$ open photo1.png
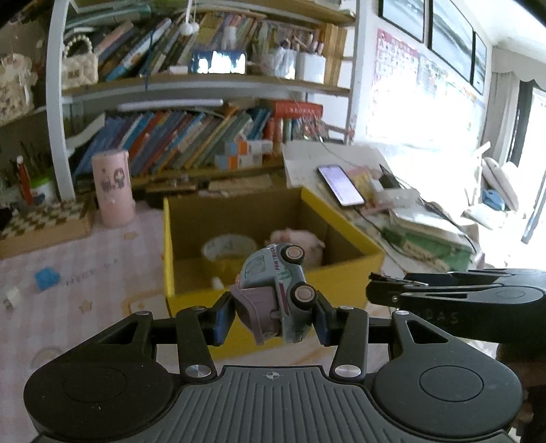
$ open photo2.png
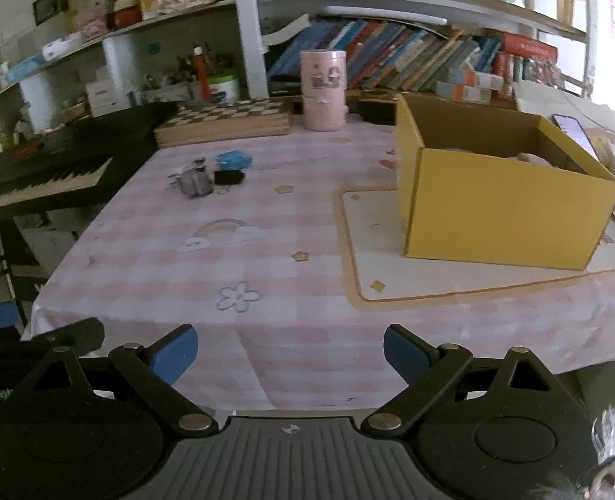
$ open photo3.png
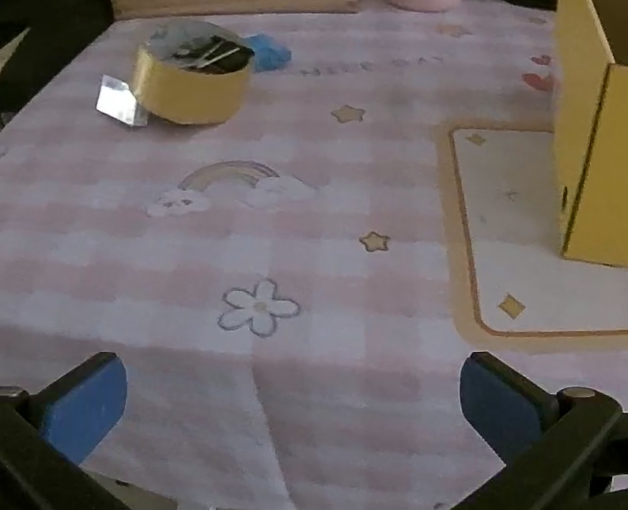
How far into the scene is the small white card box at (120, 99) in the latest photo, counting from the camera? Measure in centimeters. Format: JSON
{"estimate_cm": 43.0}
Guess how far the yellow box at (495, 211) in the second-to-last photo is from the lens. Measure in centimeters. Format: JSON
{"estimate_cm": 25.8}
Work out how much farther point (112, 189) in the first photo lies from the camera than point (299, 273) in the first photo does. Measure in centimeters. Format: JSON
{"estimate_cm": 31.6}
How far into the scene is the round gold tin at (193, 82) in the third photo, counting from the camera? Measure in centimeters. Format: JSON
{"estimate_cm": 38.9}
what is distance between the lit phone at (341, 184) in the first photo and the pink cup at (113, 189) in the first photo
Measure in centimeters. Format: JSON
{"estimate_cm": 54.3}
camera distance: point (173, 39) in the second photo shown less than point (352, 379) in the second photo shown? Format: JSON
{"estimate": false}
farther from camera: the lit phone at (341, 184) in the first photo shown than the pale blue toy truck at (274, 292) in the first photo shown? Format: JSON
{"estimate": true}
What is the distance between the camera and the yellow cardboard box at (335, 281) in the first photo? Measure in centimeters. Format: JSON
{"estimate_cm": 25.9}
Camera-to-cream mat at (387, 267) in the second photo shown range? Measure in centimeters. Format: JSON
{"estimate_cm": 30.6}
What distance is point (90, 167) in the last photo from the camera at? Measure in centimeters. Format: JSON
{"estimate_cm": 39.6}
